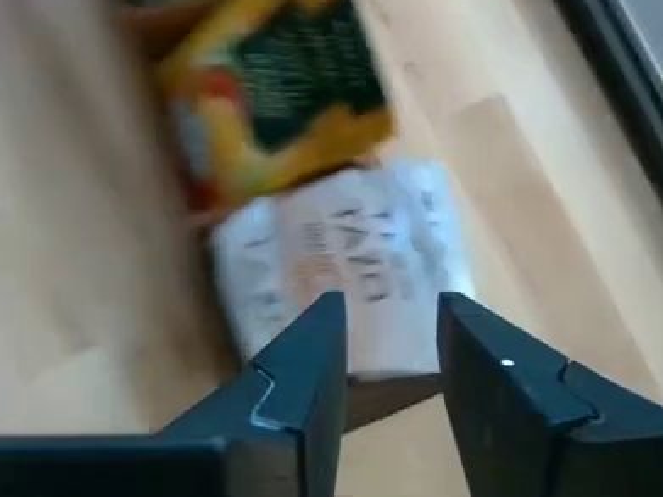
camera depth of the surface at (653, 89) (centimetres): 27.2
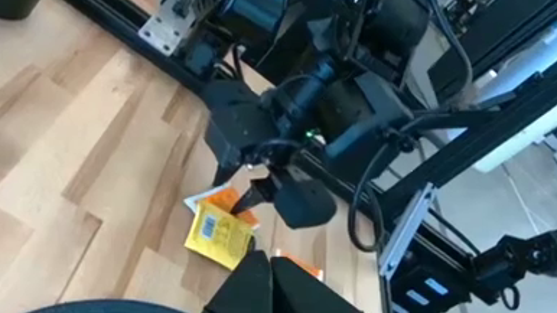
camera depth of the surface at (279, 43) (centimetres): 98.1
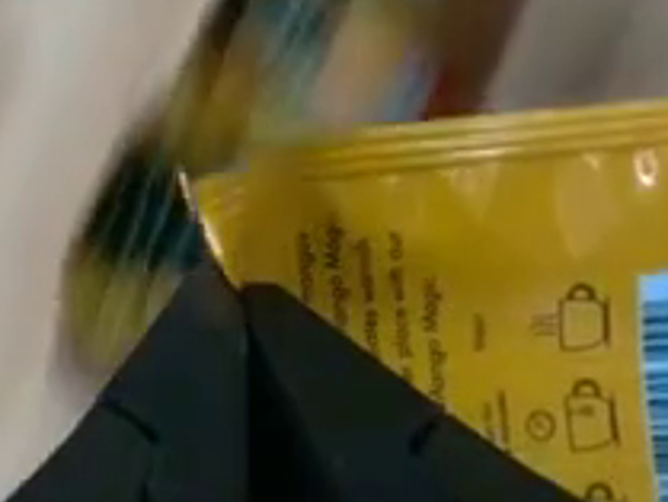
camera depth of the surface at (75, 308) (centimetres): 25.3
